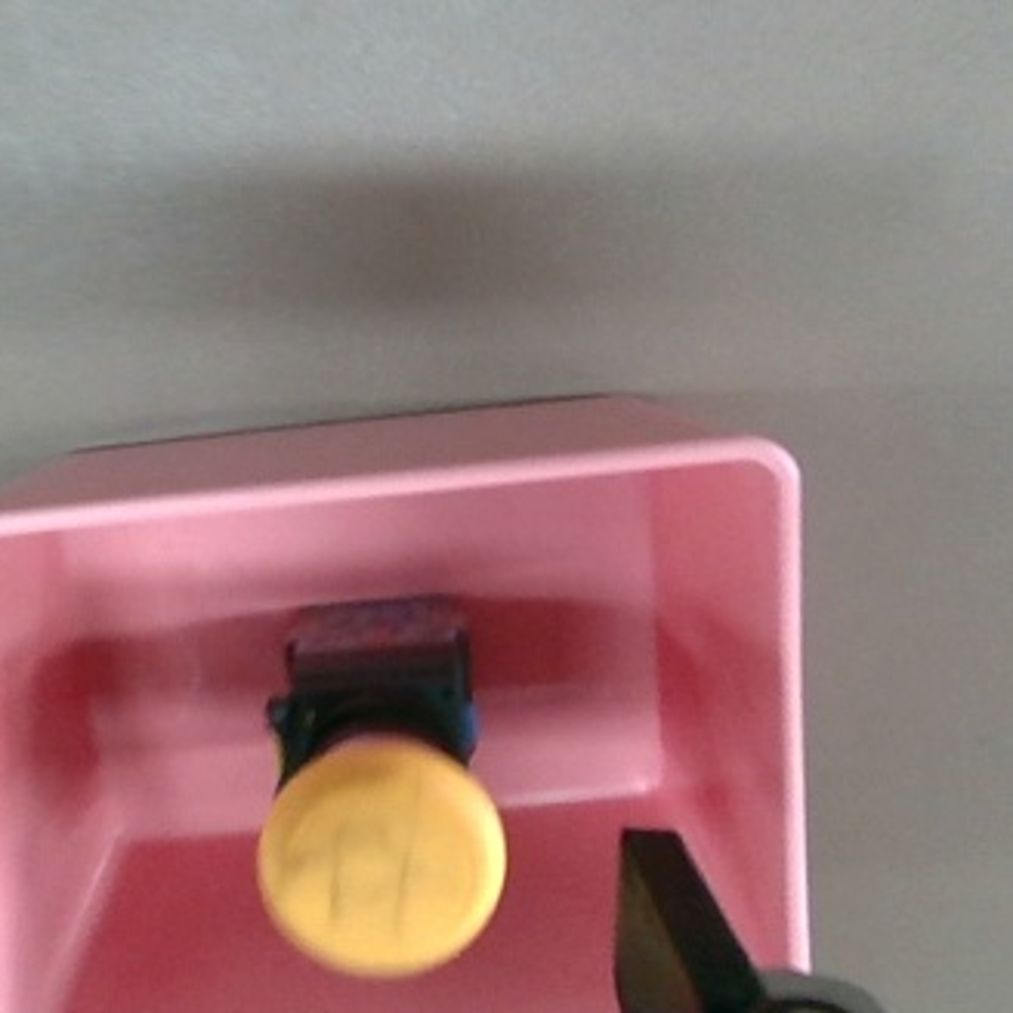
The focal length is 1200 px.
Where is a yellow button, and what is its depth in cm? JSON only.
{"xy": [387, 838], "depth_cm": 18.7}
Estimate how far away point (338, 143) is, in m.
0.24
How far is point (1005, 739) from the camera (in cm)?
27.3
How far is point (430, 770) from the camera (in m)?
0.19
